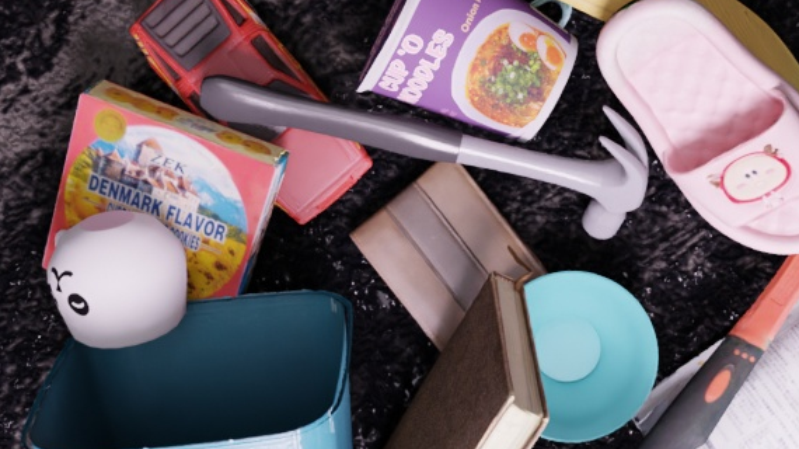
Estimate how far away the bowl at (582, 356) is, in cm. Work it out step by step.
Edges: (586, 271), (586, 442)
Actual size ≈ 12.4 cm
Size in pixels = 442 - 271 = 171 px
Focal length ≈ 1290 px
Depth = focal length · actual size / size in pixels = 1290 · 12.4 / 171 = 93.5 cm
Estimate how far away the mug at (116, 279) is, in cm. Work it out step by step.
Edges: (46, 281), (188, 281)
Actual size ≈ 9.6 cm
Size in pixels = 188 - 46 = 142 px
Depth = focal length · actual size / size in pixels = 1290 · 9.6 / 142 = 87.2 cm
